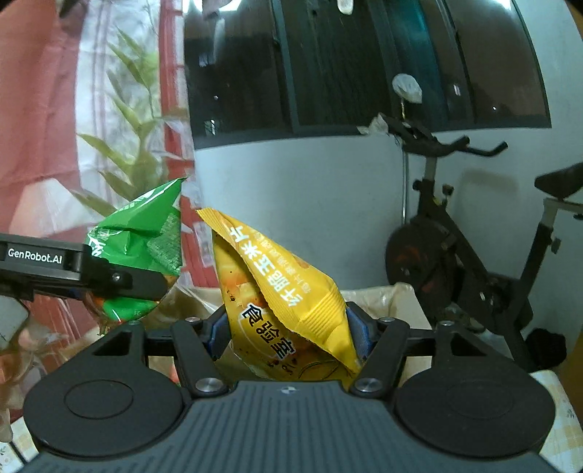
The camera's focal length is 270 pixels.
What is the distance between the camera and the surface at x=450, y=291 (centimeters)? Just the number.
102.8

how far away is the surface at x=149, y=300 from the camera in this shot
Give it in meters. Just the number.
0.162

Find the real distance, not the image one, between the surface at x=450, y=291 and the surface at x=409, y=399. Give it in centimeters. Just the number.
120.7

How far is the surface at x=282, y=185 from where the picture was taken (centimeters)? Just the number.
120.7

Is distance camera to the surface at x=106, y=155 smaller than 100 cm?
yes

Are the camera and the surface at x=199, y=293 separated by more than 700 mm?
no

